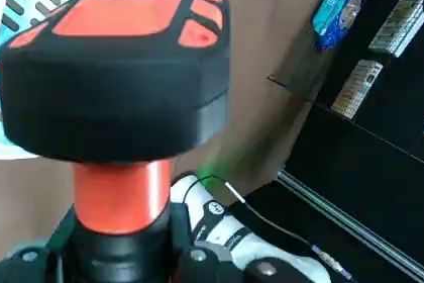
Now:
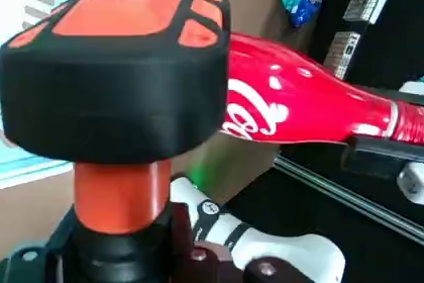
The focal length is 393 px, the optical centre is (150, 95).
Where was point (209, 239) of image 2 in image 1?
[210, 239]
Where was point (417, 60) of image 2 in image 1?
out of view
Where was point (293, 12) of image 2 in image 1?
[321, 34]
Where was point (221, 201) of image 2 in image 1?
[226, 203]
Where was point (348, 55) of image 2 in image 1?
[369, 83]
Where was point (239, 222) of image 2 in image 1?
[241, 226]
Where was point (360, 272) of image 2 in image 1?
out of view
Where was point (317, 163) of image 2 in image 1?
[319, 183]
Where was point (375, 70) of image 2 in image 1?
[391, 101]
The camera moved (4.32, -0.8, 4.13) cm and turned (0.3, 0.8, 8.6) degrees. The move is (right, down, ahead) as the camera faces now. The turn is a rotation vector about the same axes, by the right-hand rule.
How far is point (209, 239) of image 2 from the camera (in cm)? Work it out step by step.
In image 1: (210, 239)
Lens distortion: small
Corrected for the turn = (210, 239) rotated by (-0.3, -0.8, -8.6) degrees = (226, 231)
Disparity in x = 226 - 209 = 17 px
Pixels from centre = 226 - 150 = 76 px
Depth = (focal length * move right - pixels from centre * move ahead) / disparity = (393 * 4.32 - 76 * 4.13) / 17 = (1697.76 - 313.88) / 17 = 1383.88 / 17 = 81.4 cm
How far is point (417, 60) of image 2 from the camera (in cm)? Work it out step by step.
In image 1: out of view, so can't triangulate
Estimated depth: about 90.0 cm
